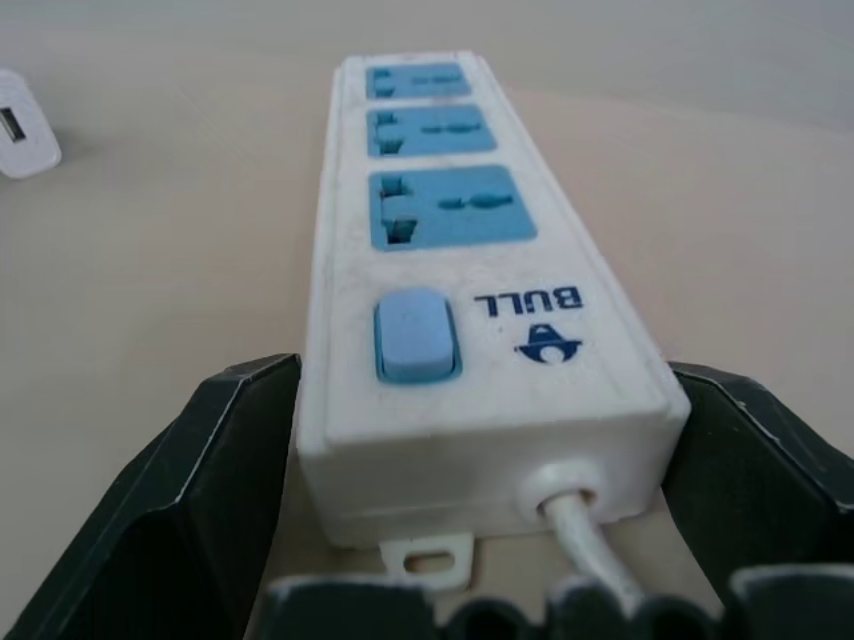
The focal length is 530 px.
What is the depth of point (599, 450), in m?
0.077
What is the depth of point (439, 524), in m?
0.086
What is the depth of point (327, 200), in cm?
12.0
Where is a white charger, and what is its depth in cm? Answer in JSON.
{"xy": [487, 380], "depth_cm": 7.8}
